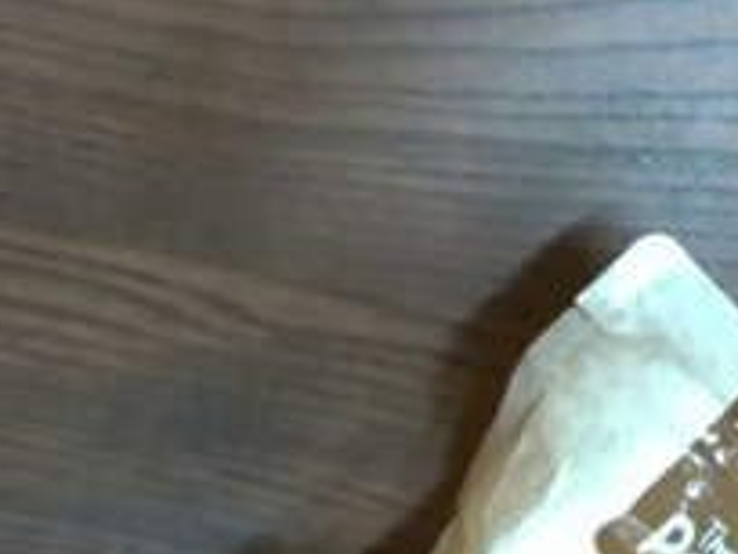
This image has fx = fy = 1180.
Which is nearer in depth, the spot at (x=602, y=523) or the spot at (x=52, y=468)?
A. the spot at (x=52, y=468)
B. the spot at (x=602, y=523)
B. the spot at (x=602, y=523)

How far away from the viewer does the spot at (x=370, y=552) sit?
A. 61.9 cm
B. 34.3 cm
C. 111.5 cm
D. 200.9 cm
B. 34.3 cm

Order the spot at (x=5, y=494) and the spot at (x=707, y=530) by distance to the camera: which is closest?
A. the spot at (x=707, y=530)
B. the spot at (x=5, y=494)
A. the spot at (x=707, y=530)

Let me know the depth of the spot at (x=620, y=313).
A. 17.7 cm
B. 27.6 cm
B. 27.6 cm

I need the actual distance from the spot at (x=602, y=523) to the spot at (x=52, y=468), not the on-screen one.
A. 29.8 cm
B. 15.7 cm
B. 15.7 cm

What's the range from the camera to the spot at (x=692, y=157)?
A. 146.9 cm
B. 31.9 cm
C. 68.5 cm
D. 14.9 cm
B. 31.9 cm

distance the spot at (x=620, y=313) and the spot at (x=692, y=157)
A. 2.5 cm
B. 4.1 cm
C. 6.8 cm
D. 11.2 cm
C. 6.8 cm

